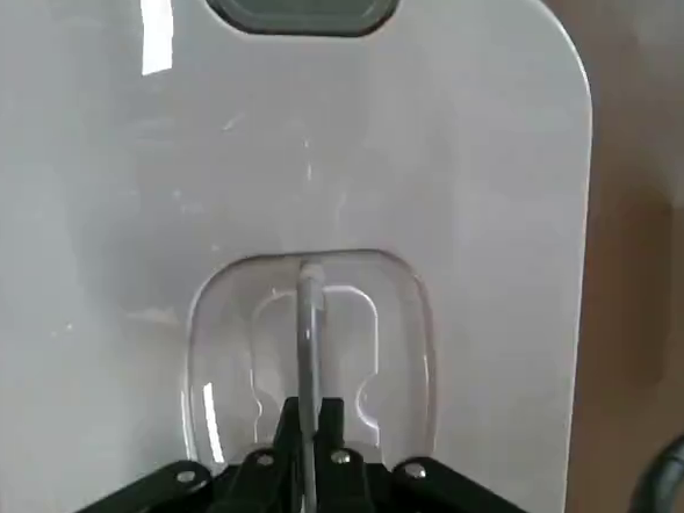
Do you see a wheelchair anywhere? no
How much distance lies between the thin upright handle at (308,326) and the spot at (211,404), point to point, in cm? Around 5 cm, point to point.
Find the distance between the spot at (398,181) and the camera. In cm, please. Its depth is about 16 cm.
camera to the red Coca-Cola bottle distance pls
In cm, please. No red Coca-Cola bottle in view, so I can't say.
